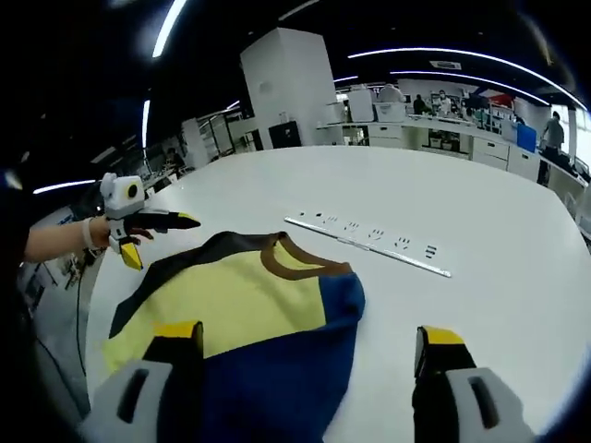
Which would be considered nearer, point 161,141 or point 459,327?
point 459,327

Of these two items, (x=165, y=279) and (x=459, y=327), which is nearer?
(x=459, y=327)

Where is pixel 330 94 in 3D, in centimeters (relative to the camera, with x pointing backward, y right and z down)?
(-249.5, 37.5, -224.7)

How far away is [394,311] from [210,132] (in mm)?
6501

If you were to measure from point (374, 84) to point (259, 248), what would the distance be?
645.9cm

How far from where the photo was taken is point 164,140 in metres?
4.08

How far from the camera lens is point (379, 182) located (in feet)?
1.43

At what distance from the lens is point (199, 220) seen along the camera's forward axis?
47.8cm

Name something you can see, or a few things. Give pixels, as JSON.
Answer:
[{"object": "white table", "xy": [479, 231]}]

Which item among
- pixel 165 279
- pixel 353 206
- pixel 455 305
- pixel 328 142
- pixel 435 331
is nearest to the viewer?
pixel 435 331

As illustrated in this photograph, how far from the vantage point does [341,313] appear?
0.17 m

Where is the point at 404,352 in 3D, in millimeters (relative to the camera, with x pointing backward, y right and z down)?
(-137, 88, 105)

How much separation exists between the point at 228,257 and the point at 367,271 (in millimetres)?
213

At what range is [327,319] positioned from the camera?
168mm

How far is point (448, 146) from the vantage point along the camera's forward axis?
10.115 feet

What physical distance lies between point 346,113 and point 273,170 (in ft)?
6.38

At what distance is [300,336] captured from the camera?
0.489 ft

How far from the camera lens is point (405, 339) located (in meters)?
0.15
